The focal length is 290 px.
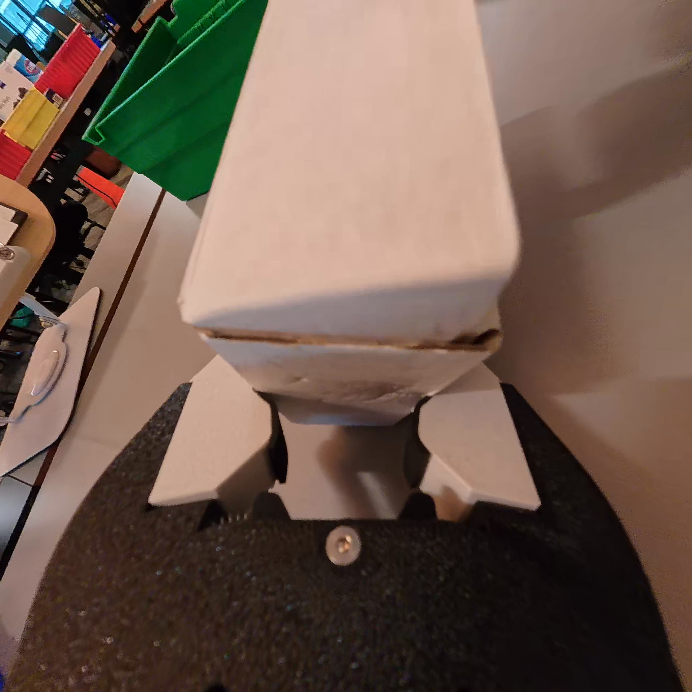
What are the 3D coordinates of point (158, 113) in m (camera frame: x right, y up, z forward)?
(-0.167, 0.208, 0.259)

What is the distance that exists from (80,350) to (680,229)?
532mm

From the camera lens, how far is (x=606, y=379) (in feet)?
0.365

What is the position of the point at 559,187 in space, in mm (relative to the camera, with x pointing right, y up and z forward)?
(108, 80, 147)

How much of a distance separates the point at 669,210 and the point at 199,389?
195 mm

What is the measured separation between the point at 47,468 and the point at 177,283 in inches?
9.28

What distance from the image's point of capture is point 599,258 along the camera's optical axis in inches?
5.02

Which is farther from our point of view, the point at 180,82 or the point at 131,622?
the point at 180,82

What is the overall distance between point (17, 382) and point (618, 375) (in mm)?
3887

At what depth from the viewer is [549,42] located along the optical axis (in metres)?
0.183

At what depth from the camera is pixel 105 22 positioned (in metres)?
2.458

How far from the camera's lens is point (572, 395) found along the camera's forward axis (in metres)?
0.115

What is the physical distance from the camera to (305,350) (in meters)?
0.059

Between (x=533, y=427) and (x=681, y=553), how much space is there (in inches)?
2.68

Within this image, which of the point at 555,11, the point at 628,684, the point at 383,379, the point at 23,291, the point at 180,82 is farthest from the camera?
the point at 23,291

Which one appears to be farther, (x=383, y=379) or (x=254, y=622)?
(x=383, y=379)

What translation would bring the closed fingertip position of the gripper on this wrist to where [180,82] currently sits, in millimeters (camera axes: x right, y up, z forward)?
(-131, 194, 77)

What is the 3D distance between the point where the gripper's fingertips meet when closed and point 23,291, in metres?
0.345

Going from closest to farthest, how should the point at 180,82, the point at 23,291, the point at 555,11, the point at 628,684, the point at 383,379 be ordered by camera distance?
the point at 628,684, the point at 383,379, the point at 555,11, the point at 180,82, the point at 23,291

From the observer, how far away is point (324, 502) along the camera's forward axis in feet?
0.485

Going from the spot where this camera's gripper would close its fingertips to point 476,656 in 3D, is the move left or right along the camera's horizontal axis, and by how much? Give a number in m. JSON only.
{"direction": "right", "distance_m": 0.018}

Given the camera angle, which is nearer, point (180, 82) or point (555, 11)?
point (555, 11)

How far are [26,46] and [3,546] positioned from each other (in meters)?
5.129

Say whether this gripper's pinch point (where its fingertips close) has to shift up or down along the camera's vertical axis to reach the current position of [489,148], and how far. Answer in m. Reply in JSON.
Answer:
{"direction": "up", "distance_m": 0.019}

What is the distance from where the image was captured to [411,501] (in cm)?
6.1

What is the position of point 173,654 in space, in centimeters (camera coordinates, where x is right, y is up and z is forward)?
(-2.3, -4.1, 3.9)

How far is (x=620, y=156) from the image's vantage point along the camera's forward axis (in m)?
0.138
